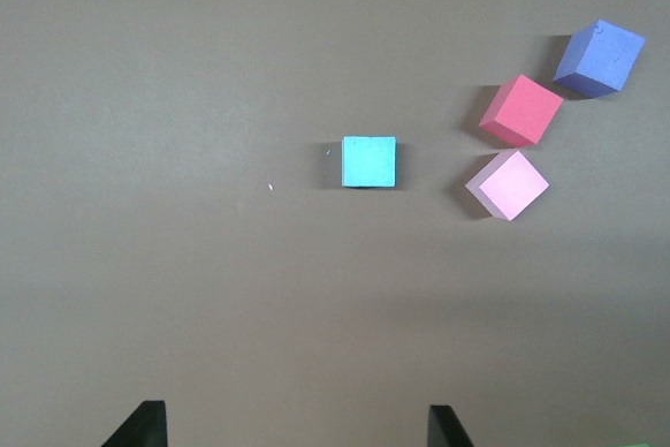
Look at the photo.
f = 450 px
Do you need to move left to be aligned with the light blue block located at <370, 156>? (yes/no) Answer: no
How much farther forward along the gripper's axis is the light blue block located at <370, 156> than the fingertips? [cm] Tell me briefly. Answer: Still 38.7 cm.
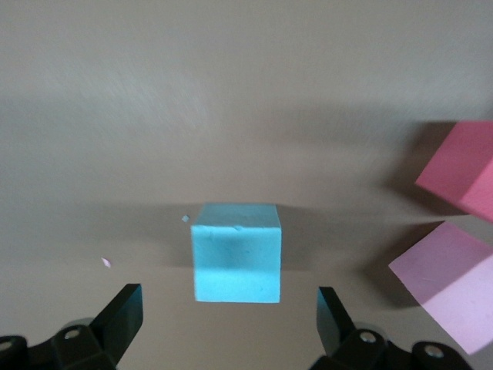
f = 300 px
Do you need to move left to be aligned with the pale pink block located at <445, 271>? (yes/no) Answer: no
How much farther forward along the gripper's axis is the pale pink block located at <445, 271> than the fingertips? [cm] Tell me briefly. Answer: Still 5.9 cm.
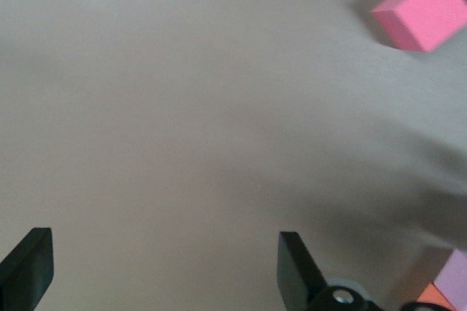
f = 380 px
Do you need to move left to be aligned with the pink block located at <427, 11>? (yes/no) Answer: no
How much farther forward along the gripper's axis is the pink block located at <427, 11> than the fingertips? [cm] Tell me briefly. Answer: Still 24.5 cm.
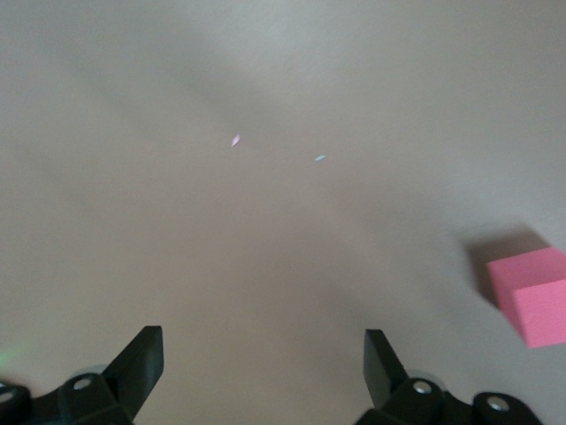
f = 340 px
Do you need to move left to be aligned with the pink block? (yes/no) Answer: no
How much farther forward along the gripper's axis is the pink block than the fingertips? [cm] Tell me briefly. Answer: Still 12.8 cm.
